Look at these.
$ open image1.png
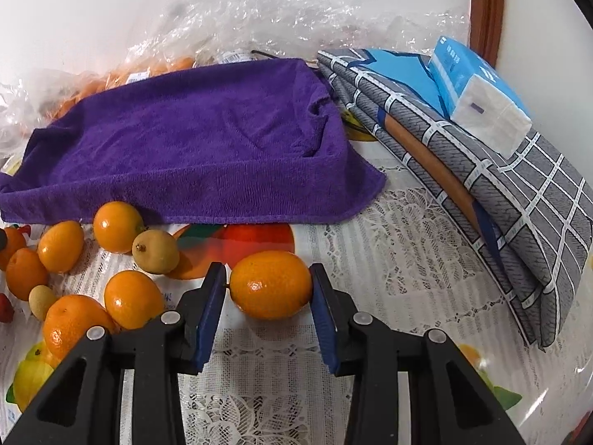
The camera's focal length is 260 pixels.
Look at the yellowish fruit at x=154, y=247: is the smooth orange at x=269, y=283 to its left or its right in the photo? Right.
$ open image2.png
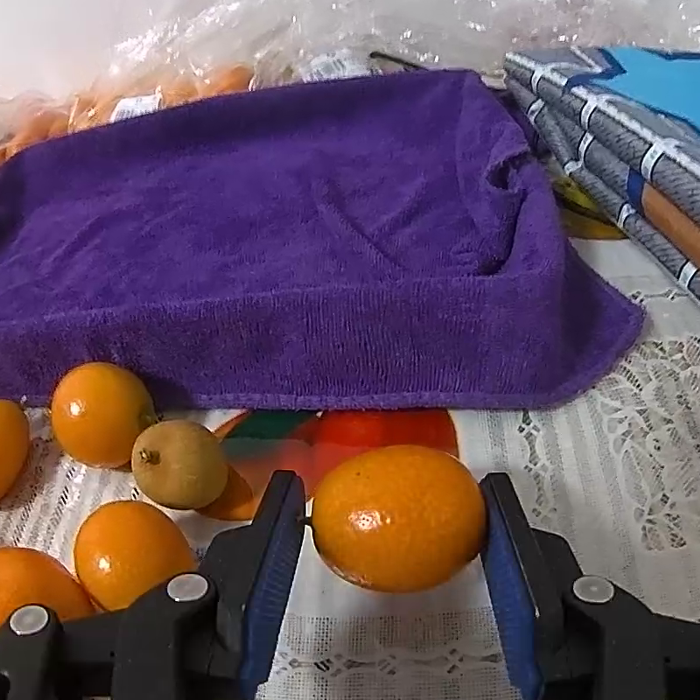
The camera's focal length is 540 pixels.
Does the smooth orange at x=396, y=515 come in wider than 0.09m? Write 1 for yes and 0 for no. 0
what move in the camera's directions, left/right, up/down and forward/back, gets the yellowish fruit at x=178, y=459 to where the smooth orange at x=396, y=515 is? Right: 0.058m, then down: 0.003m, then back: 0.033m.
